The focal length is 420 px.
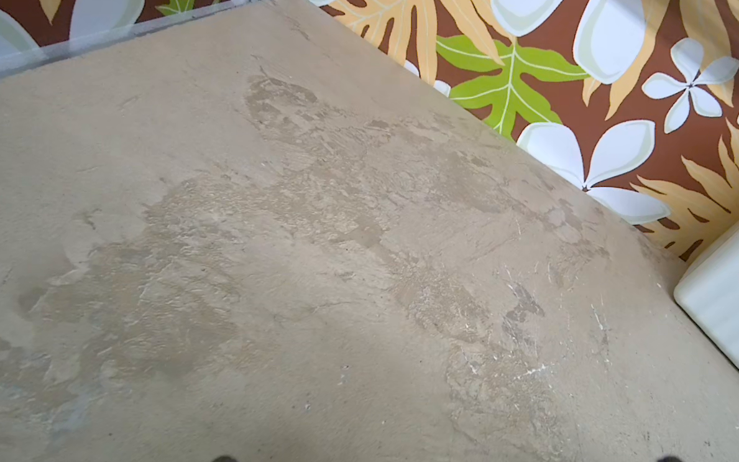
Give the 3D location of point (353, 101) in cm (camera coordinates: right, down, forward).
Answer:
(-1.1, -11.7, 41.8)

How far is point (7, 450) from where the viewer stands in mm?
173

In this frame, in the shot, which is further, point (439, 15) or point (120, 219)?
point (439, 15)

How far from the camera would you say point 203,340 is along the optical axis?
8.68 inches

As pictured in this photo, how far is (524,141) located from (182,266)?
1.482ft

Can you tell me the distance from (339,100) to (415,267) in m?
0.184

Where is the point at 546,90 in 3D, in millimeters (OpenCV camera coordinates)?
(225, -167, 503)

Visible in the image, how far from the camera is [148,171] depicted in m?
0.275

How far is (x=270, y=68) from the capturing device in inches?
15.72

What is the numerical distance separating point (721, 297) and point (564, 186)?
0.205m

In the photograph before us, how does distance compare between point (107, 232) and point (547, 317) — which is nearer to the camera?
point (107, 232)

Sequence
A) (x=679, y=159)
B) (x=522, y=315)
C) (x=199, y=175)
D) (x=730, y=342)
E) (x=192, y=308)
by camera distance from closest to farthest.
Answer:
1. (x=192, y=308)
2. (x=199, y=175)
3. (x=522, y=315)
4. (x=730, y=342)
5. (x=679, y=159)

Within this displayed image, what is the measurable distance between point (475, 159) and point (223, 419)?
341mm

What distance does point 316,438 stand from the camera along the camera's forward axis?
0.679 ft

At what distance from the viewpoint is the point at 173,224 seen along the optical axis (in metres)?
0.257

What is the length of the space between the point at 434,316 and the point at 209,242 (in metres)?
0.143

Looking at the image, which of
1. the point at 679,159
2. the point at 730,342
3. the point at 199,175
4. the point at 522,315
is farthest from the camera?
the point at 679,159

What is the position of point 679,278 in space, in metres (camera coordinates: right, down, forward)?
(0.387, 0.055, 0.459)

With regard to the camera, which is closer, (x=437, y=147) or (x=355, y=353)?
(x=355, y=353)

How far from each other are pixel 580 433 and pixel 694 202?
40.6 centimetres

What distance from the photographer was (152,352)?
209 millimetres

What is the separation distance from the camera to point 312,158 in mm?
340

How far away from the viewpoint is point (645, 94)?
0.457 meters
